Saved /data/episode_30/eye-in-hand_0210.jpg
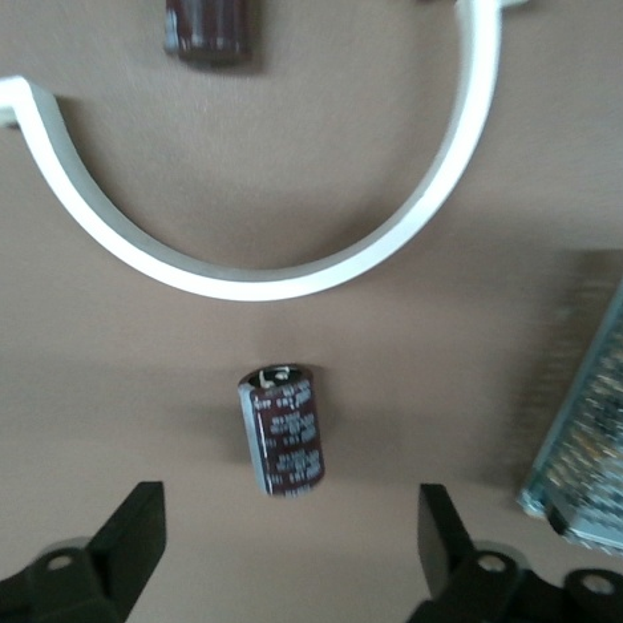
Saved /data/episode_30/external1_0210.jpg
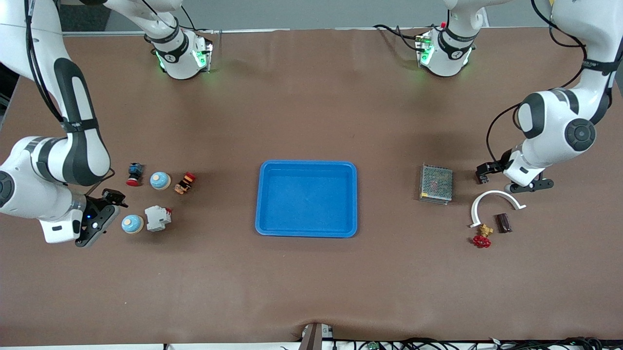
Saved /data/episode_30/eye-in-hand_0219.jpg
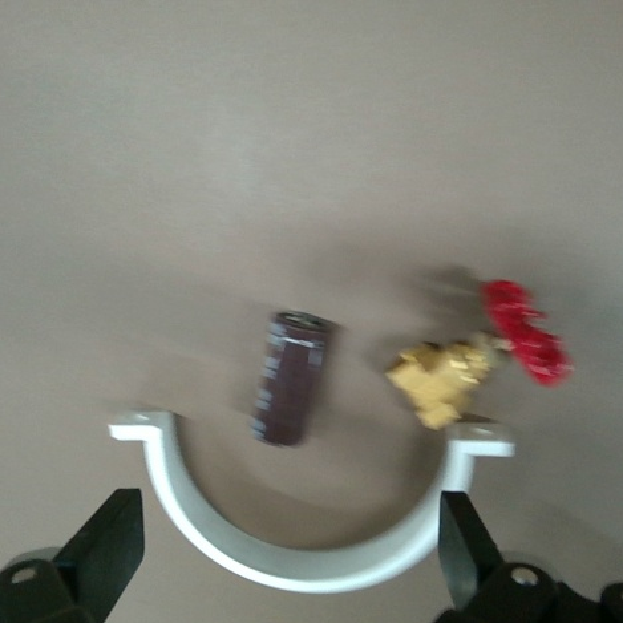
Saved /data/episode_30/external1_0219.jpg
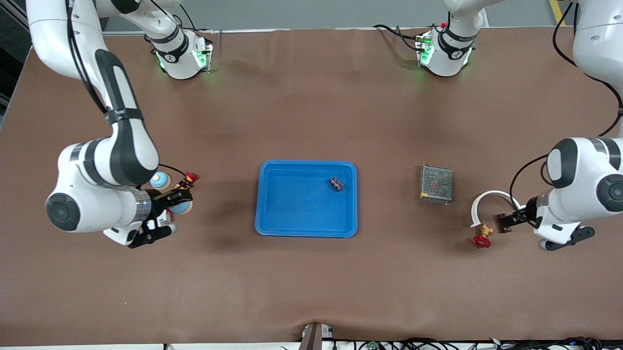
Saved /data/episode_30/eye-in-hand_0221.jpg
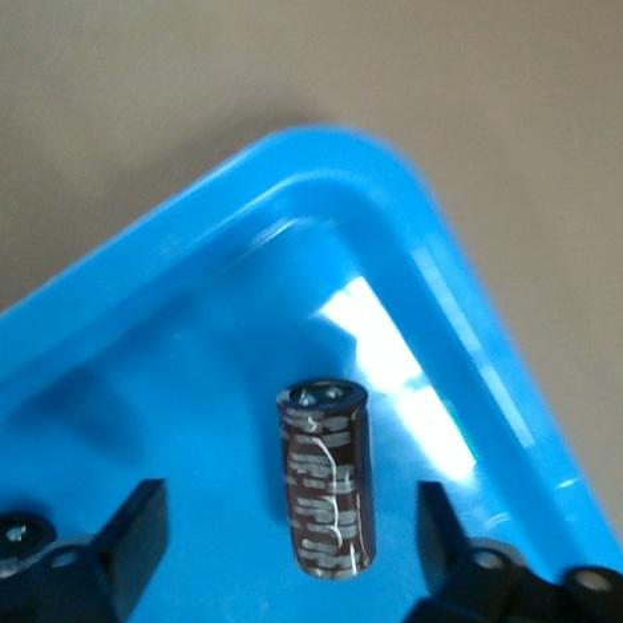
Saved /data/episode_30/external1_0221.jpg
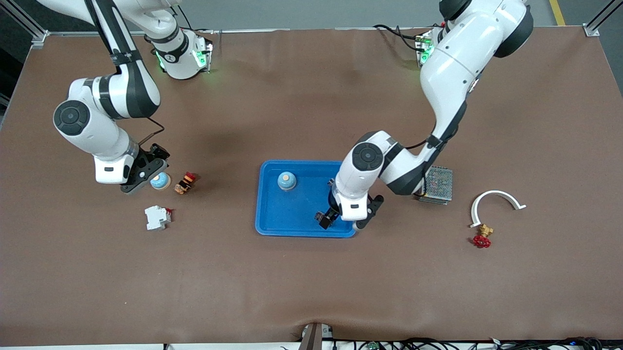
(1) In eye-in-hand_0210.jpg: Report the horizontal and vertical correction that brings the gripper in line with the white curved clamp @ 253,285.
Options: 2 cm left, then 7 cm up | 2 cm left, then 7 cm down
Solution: 2 cm left, then 7 cm up
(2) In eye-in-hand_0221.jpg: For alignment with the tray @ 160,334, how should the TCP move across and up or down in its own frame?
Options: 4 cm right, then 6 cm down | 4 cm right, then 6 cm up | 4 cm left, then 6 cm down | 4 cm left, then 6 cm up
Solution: 4 cm left, then 6 cm up
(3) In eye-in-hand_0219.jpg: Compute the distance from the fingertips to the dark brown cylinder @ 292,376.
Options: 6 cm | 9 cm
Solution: 9 cm
